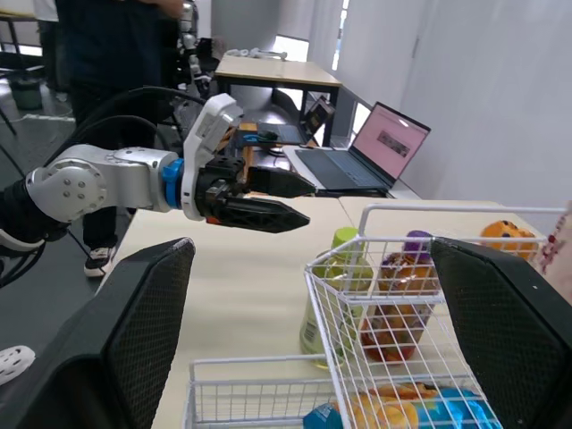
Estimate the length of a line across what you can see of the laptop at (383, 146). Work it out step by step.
True size ≈ 35.8 cm
Edges: (322, 183), (421, 124)
Size in the image = √((421 − 322)² + (183 − 124)²) = 115 px
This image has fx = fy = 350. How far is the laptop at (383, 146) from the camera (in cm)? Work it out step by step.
Depth = focal length × true size ÷ size in the image = 350 × 35.8 ÷ 115 = 109.0 cm
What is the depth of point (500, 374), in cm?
7.2
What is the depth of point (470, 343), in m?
0.083
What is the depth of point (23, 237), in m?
0.317
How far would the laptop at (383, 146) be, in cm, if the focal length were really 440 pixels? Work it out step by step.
Depth = focal length × true size ÷ size in the image = 440 × 35.8 ÷ 115 = 137.0 cm
